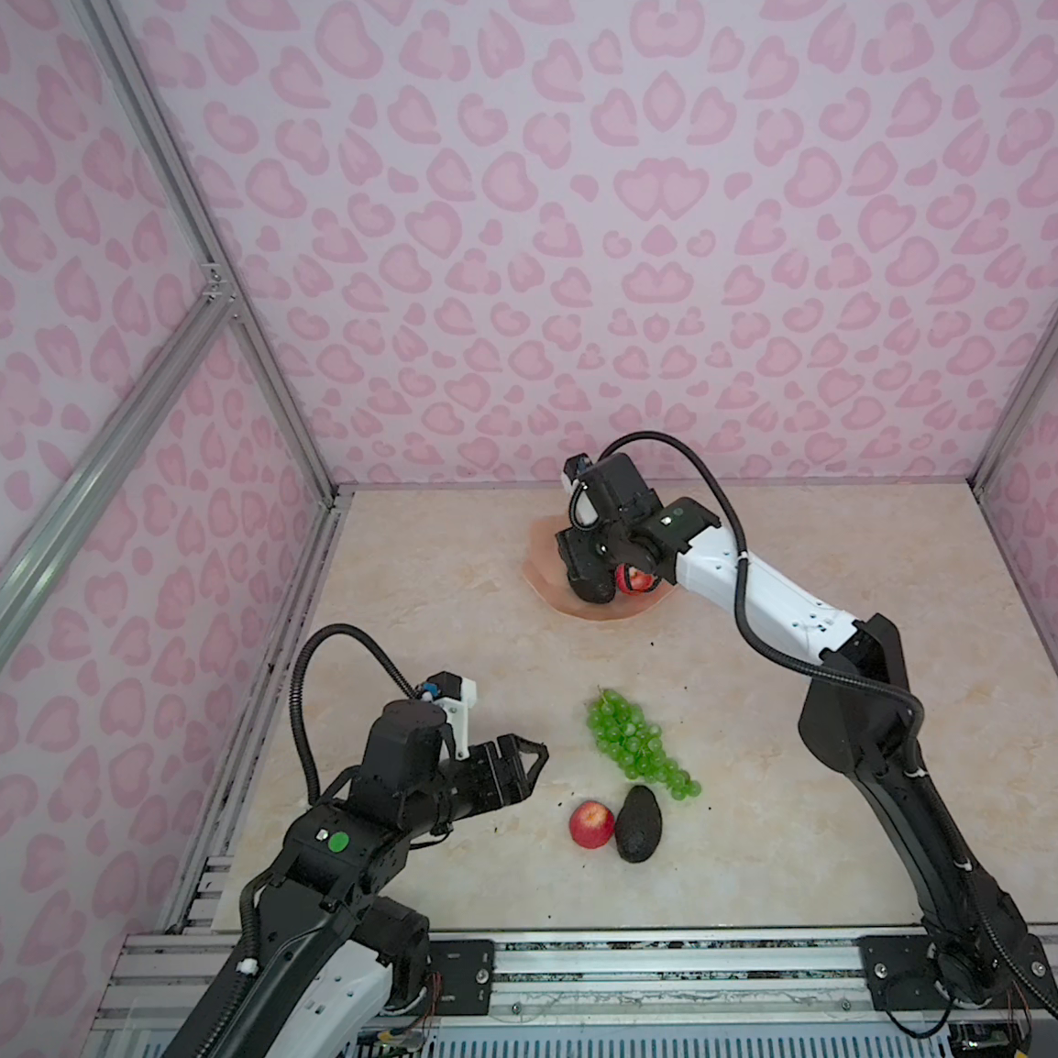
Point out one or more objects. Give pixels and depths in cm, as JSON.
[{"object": "dark avocado", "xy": [637, 832], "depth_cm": 80.0}, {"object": "green fake grape bunch", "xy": [616, 723], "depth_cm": 90.7}, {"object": "diagonal aluminium frame bar", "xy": [211, 304], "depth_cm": 90.8}]
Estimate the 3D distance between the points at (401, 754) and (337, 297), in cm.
71.3
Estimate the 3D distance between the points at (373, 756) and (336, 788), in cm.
4.8
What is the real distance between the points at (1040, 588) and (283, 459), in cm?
127.5
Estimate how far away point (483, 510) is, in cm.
121.0
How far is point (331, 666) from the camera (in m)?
1.011
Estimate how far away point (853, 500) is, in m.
1.221
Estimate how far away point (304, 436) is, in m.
1.165
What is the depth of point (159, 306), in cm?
84.6
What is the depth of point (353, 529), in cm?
119.5
